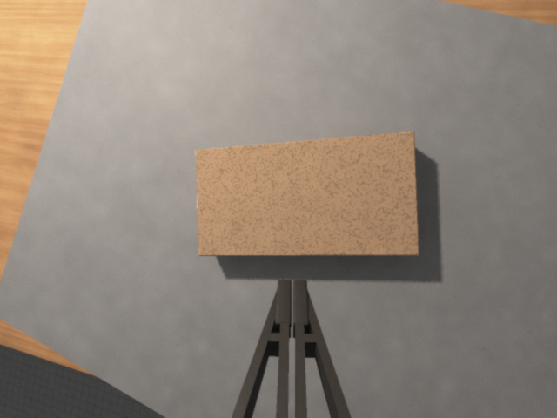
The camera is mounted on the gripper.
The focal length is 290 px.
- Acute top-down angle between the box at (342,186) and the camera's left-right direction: 2°
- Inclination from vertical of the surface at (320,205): 90°
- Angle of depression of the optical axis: 78°
